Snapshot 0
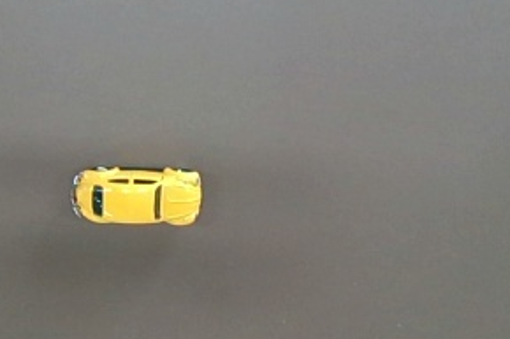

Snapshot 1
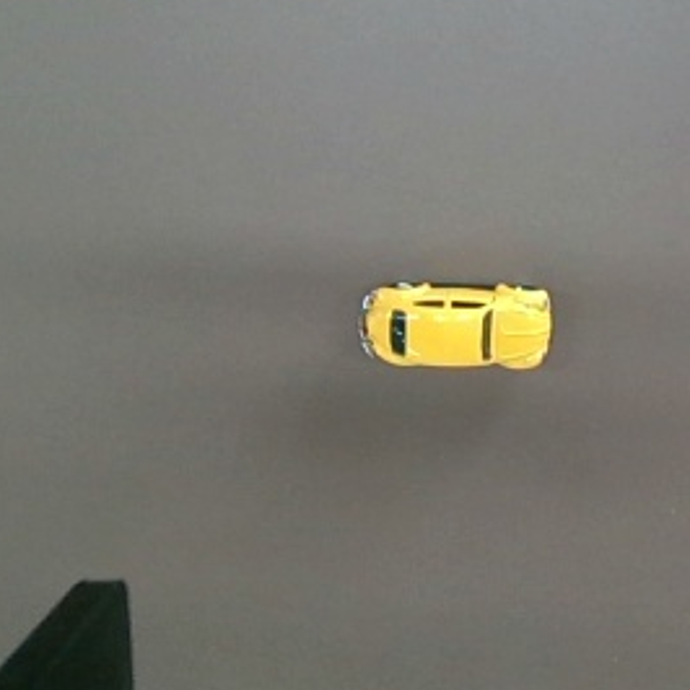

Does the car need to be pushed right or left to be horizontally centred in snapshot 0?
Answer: Right.
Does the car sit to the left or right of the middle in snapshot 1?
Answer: Right.
